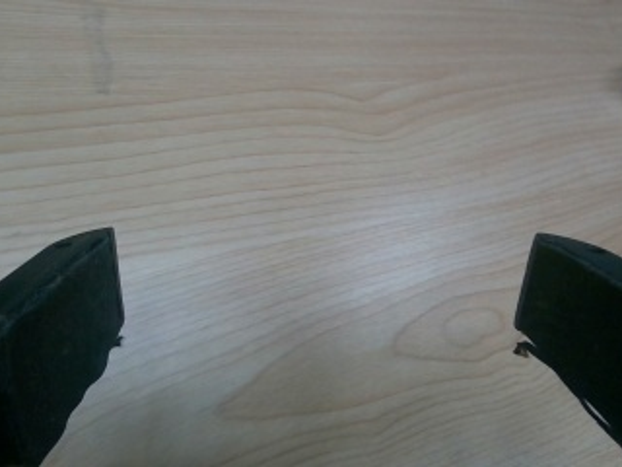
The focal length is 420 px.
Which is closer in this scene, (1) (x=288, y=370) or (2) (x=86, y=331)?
(2) (x=86, y=331)

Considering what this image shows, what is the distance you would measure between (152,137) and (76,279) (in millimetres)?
112

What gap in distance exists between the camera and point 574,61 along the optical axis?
287 millimetres

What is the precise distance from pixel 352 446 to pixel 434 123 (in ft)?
0.515

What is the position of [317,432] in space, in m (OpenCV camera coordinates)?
(0.002, 0.055, 0.116)

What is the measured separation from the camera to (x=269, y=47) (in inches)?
8.86

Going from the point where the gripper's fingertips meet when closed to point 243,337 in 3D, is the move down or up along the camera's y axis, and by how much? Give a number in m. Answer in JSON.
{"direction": "down", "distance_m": 0.024}

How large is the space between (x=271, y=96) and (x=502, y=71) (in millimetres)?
149

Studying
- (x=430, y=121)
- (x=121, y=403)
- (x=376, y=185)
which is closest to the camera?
(x=121, y=403)

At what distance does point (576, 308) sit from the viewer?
80 mm

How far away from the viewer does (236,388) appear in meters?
0.117

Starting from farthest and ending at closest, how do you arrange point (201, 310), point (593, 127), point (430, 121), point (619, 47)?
point (619, 47), point (593, 127), point (430, 121), point (201, 310)

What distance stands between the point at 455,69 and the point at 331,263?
16.5cm

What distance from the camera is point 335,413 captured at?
12.0cm

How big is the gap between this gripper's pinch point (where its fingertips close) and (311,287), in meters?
0.031

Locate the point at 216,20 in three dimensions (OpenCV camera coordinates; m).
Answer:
(-0.053, -0.118, 0.230)

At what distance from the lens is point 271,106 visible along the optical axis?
0.196 m

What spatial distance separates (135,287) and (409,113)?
15.5 cm

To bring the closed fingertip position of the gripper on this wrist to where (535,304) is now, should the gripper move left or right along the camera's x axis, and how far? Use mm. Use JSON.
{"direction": "right", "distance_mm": 45}

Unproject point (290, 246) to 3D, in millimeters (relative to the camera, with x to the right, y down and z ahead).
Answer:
(-8, 4, 151)

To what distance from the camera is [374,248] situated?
159 mm

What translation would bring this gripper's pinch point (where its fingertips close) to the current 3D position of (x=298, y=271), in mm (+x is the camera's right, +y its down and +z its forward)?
(-6, 5, 31)

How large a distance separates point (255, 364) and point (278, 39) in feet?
0.595

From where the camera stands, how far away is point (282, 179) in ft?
0.555

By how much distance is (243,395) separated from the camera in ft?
0.383

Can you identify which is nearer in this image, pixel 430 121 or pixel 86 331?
pixel 86 331
